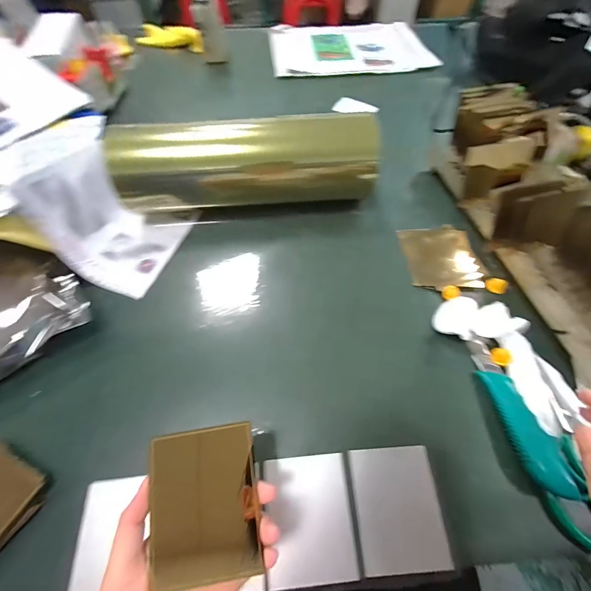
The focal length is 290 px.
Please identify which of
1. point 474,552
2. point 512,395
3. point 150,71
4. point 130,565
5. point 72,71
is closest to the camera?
point 130,565

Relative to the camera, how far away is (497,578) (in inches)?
31.72

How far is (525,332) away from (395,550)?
0.297m

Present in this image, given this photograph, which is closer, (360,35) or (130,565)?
(130,565)

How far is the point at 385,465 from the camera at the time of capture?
0.974ft

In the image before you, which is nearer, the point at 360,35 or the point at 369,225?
the point at 369,225

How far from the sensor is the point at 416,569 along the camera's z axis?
0.258 metres

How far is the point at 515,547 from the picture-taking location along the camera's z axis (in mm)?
269

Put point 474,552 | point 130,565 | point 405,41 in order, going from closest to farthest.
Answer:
point 130,565, point 474,552, point 405,41

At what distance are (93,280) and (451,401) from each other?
1.599 feet

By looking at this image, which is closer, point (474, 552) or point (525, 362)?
point (474, 552)

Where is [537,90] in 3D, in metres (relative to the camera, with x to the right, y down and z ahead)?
(0.476, -0.403, 0.566)

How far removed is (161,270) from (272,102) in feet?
1.687

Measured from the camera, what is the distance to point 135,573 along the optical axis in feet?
0.635

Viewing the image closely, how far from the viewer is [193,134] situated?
39.4 centimetres

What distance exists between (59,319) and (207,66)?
2.212 ft

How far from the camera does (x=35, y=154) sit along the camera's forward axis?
0.404m

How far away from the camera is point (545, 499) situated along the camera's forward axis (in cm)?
28.0

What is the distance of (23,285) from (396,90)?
0.783 metres

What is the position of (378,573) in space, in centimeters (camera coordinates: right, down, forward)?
(7.4, 24.9, 25.7)

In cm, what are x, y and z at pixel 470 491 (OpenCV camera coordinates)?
(17.8, 20.0, 29.3)

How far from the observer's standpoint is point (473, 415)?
32.2 centimetres

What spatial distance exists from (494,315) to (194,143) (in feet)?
1.528
